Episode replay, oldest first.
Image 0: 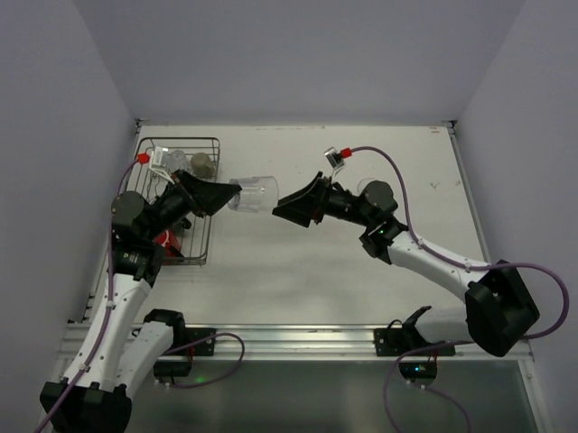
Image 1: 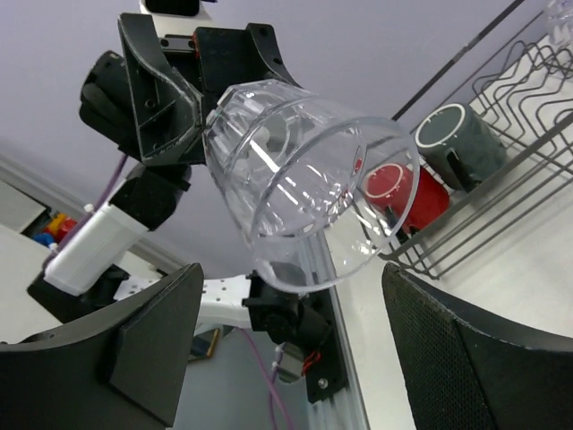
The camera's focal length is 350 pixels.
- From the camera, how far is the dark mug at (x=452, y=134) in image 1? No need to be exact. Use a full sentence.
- The camera's distance to the dark mug at (x=452, y=134) in image 1 comes out to 427 millimeters.
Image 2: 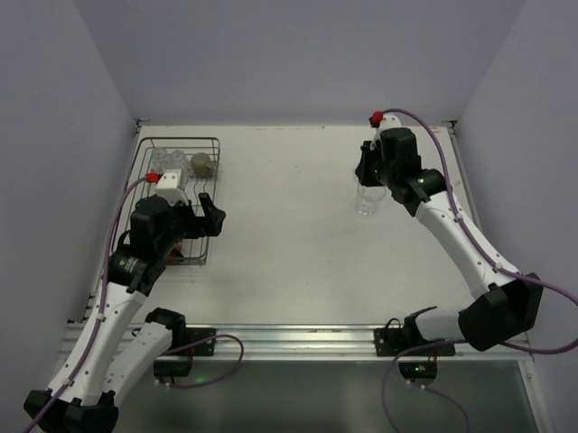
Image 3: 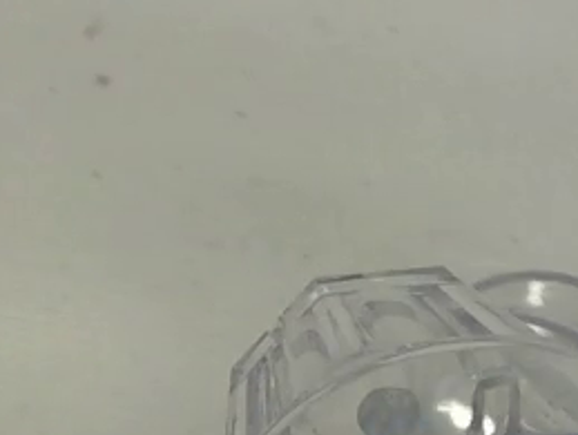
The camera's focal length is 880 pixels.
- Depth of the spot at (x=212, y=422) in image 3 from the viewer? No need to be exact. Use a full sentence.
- The spot at (x=212, y=422) in image 3 lies at roughly 379 millimeters from the camera.
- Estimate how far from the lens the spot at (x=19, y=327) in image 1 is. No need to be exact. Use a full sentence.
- Seen from the camera, the spot at (x=19, y=327) in image 1 lies at a depth of 2025 millimeters.
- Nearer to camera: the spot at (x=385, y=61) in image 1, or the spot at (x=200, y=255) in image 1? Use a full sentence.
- Of the two, the spot at (x=385, y=61) in image 1 and the spot at (x=200, y=255) in image 1, the one nearest the camera is the spot at (x=385, y=61) in image 1.
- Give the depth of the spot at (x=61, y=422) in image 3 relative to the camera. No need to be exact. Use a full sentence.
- Relative to the camera, the spot at (x=61, y=422) in image 3 sits at a depth of 386 millimeters.
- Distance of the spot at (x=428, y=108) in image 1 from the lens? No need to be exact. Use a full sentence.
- The spot at (x=428, y=108) in image 1 sits 640 millimeters from the camera.
